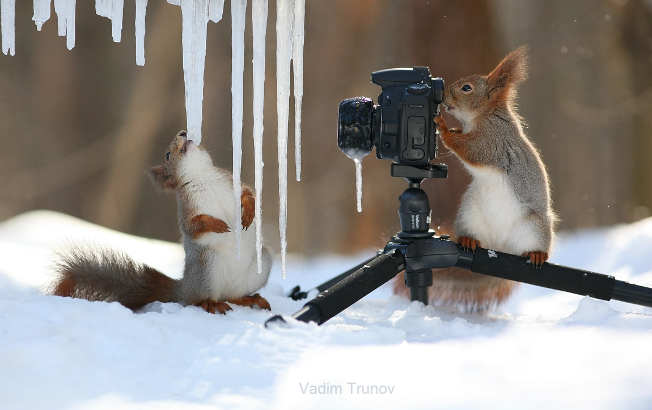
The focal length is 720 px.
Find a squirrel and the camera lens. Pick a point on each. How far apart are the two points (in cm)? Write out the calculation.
Squirrel: pixel (494, 184), depth ≈ 78.1 cm
Camera lens: pixel (355, 126), depth ≈ 75.0 cm
Difference across the image ≈ 16.3 cm
Depth difference = 78.1 − 75.0 = 3.1 cm
Straight-line distance = √(difference across the image² + depth difference²) = √(16.3² + 3.1²) = 16.6 cm
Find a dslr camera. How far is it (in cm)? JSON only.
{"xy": [393, 117], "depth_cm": 73.6}
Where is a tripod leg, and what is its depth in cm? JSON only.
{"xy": [349, 288], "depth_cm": 66.0}
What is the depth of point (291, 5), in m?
0.764
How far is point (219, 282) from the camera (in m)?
0.760
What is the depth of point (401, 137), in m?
0.736
